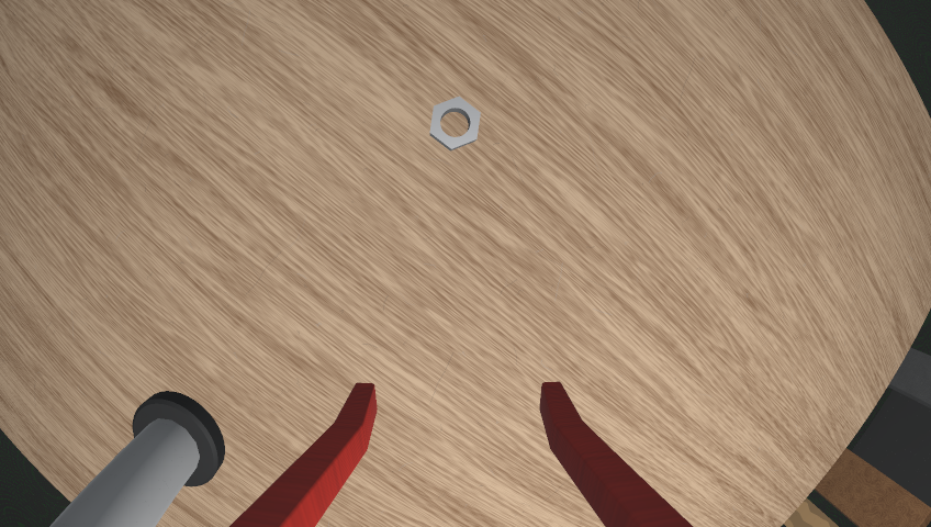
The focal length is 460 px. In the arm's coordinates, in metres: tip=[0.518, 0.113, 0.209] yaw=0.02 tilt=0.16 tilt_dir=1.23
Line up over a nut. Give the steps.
Nut: pixel (459, 109)
Spot straight below the gripper: (440, 263)
Gap right in the image: about 0.013 m
Gap up in the image: about 0.109 m
Image right, in the arm's axes = (cos(yaw), sin(yaw)) = (cos(0.02), sin(0.02)) = (1.000, 0.020)
Image up, in the arm's axes = (-sin(yaw), cos(yaw)) = (-0.020, 1.000)
Move = gap right * image right + gap up * image up = 0.013 * (1.000, 0.020) + 0.109 * (-0.020, 1.000) = (0.011, 0.109) m
Target = tip + move = (0.518, 0.113) + (0.011, 0.109) = (0.529, 0.222) m
Distance to move = sqrt(0.011^2 + 0.109^2) = 0.110 m
Lined up already (within 0.02 m)? 0.110 >= 0.02, so no
